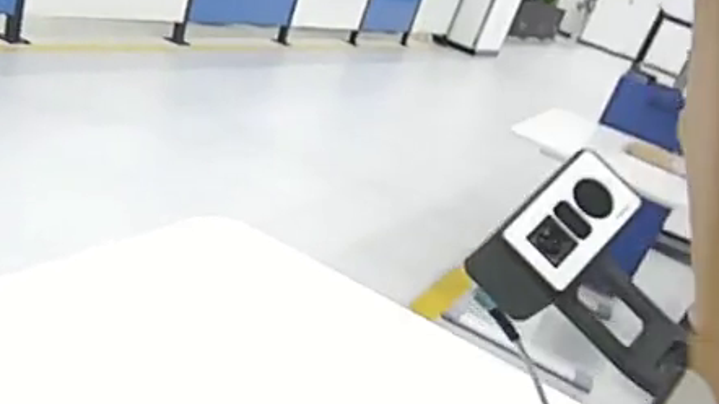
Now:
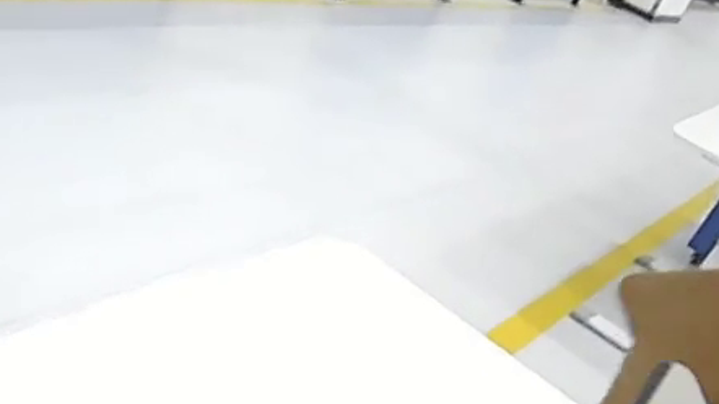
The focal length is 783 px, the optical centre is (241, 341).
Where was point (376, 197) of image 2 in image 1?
[242, 225]
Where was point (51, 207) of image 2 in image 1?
out of view
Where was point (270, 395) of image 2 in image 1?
[175, 351]
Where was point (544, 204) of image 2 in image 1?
[400, 221]
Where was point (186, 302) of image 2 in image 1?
[73, 272]
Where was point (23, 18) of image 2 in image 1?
out of view
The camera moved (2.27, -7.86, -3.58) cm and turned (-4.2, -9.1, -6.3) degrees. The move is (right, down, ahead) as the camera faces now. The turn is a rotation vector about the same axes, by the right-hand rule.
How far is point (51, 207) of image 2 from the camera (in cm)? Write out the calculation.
Match in image 1: out of view, so can't triangulate
Depth ~ 205.9 cm
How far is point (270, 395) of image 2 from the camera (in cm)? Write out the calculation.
Match in image 1: (175, 351)
Lens distortion: small
Corrected for the turn = (175, 351) rotated by (4.2, 9.1, 6.3) degrees = (302, 293)
Disparity in y = 293 - 395 = -102 px
Pixels from centre = 293 - 341 = -48 px
Depth = (focal length * move down - pixels from centre * move ahead) / disparity = (783 * (-7.86) - (-48) * (-3.58)) / (-102) = (-6154.38 - 171.84) / (-102) = -6326.22 / (-102) = 62.0 cm
